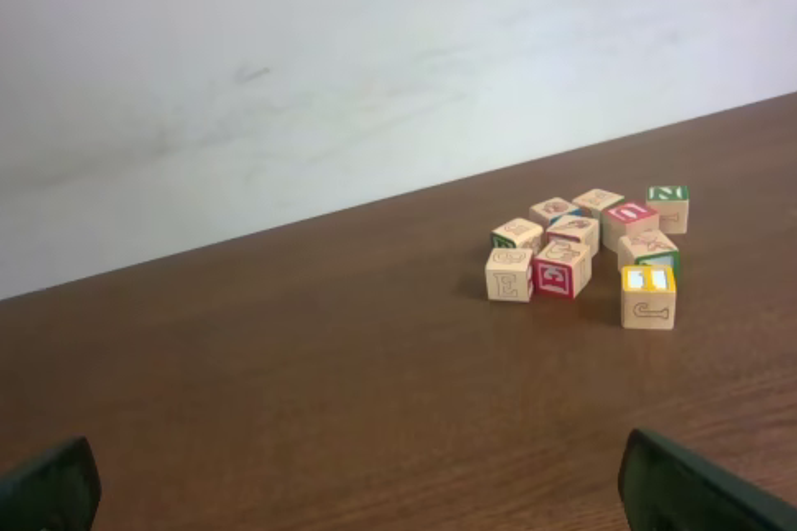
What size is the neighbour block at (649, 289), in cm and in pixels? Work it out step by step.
Real size ≈ 4.0 cm
Edge pixels: (649, 267), (649, 327)
Size in the image = 327 - 267 = 60 px
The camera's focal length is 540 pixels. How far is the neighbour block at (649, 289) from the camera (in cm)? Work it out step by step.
Distance = focal length × real size / size in the image = 540 × 4.0 / 60 = 36.0 cm
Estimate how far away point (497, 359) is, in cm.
35.6
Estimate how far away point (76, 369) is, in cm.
46.4
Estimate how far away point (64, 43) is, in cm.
51.3
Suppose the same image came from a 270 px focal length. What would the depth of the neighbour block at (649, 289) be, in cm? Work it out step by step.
Distance = focal length × real size / size in the image = 270 × 4.0 / 60 = 18.0 cm
